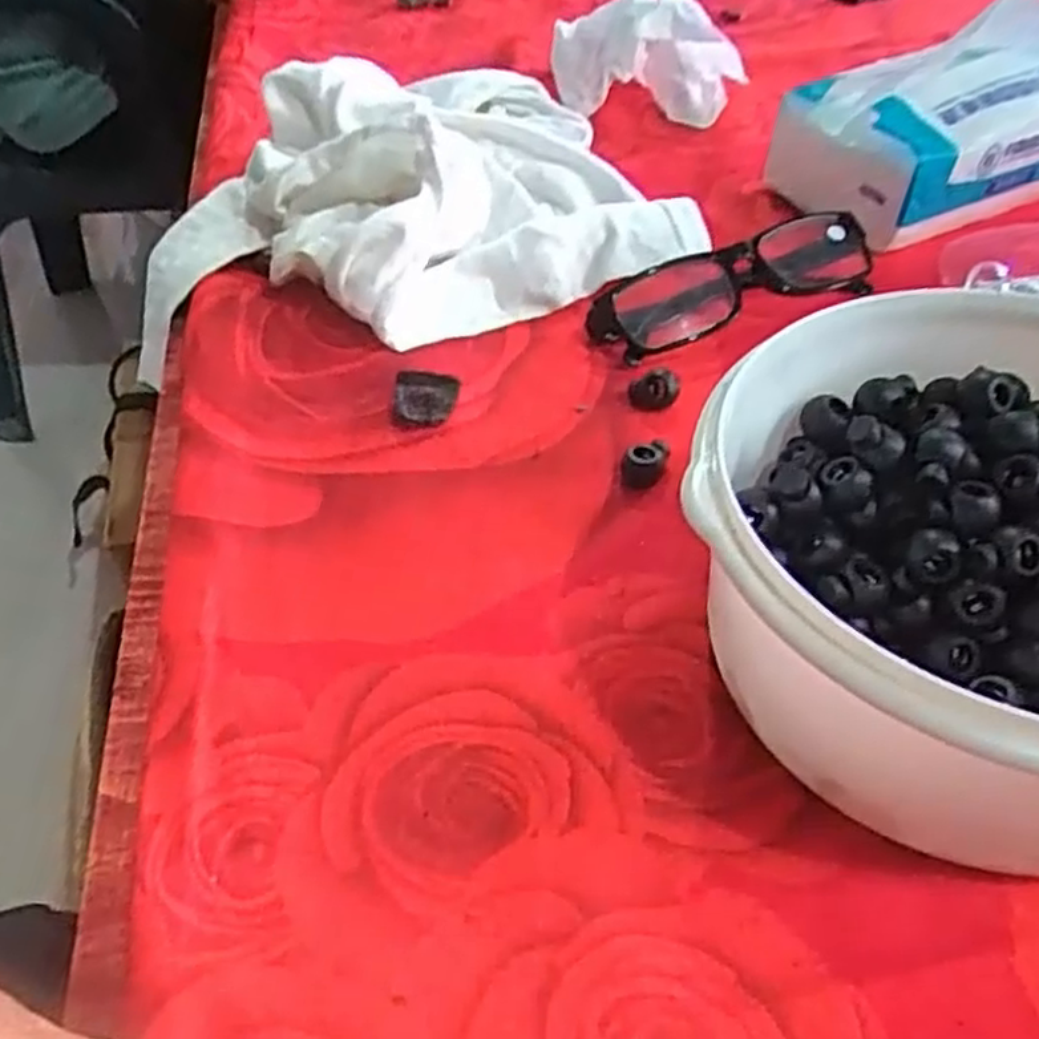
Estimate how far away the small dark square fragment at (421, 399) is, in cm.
36.0
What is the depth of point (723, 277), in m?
0.391
